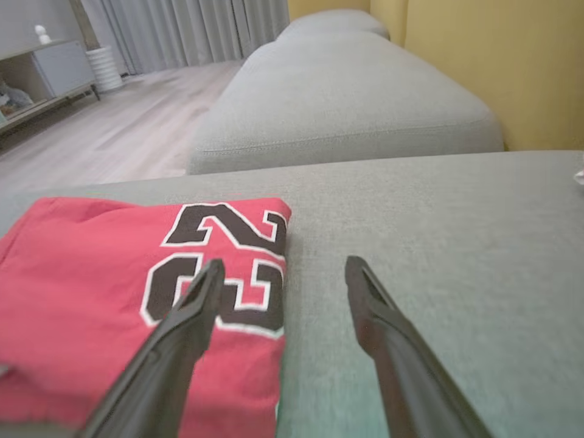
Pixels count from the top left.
camera distance: point (x=535, y=337) less than point (x=413, y=50)?
Answer: Yes.
What's the distance between point (x=469, y=387) and point (x=191, y=122), in centimeters? Leave out the unit.
Answer: 183.4
Could you check which is nearer to the camera, point (x=37, y=78) or point (x=314, y=130)?
Answer: point (x=314, y=130)
Camera-to-point (x=303, y=20) range, in centimeters? Leave out the unit.
Answer: 201.8
Find the distance between point (x=469, y=387) and the camera. [centimeters] Leave out the unit.
Answer: 12.8
Give me the depth of point (x=191, y=122). [centimeters] Leave out the unit.
Answer: 172.7
Between point (x=413, y=50) and point (x=535, y=337), how far is it, in centimeters? Leave out the unit.
Answer: 123.4
